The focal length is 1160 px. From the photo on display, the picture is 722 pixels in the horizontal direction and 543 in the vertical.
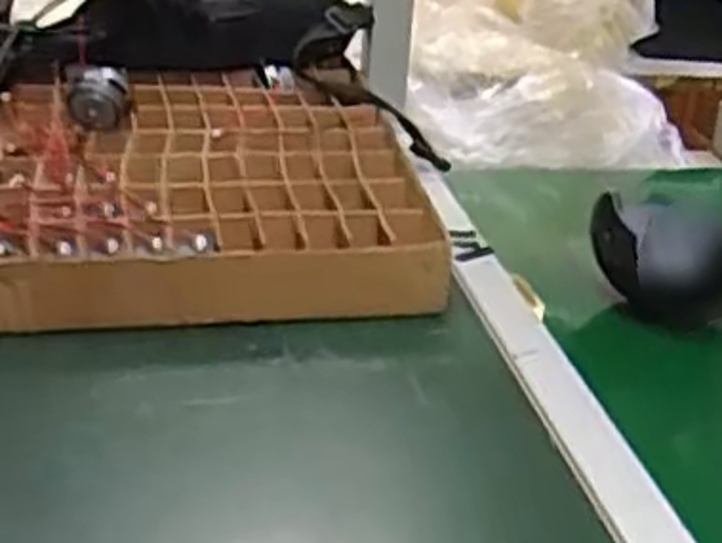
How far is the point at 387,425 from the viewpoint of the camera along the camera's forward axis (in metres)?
0.68

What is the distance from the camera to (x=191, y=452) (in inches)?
26.25

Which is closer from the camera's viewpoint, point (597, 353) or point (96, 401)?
point (96, 401)

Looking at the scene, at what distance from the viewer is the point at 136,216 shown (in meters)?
0.81

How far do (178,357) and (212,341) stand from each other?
0.094ft

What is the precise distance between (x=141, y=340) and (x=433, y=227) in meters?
0.21

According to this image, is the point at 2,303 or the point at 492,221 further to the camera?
the point at 492,221

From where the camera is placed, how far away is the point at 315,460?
65.7cm

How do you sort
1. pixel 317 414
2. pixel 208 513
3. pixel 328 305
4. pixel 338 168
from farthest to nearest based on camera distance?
1. pixel 338 168
2. pixel 328 305
3. pixel 317 414
4. pixel 208 513

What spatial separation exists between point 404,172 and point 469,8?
43.0 cm

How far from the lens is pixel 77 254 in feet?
2.51

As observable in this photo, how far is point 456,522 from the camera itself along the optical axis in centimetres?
61.1

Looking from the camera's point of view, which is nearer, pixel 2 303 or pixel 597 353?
pixel 2 303

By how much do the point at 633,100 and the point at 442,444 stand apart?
66.1 cm

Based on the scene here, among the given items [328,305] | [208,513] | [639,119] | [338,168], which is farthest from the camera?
[639,119]

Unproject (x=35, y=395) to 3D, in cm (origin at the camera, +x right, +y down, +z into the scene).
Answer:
(-19.4, 7.4, 71.8)

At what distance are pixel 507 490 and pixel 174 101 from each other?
1.631ft

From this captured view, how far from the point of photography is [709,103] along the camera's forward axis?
1360 millimetres

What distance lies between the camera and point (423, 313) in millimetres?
811

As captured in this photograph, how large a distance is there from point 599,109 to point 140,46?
0.47 m

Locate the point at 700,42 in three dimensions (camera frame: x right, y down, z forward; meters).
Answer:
(0.428, -0.289, 1.431)

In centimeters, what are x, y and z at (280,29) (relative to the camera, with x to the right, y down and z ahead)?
(-7.3, -22.5, 109.0)

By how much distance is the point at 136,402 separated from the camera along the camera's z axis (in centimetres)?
70.7
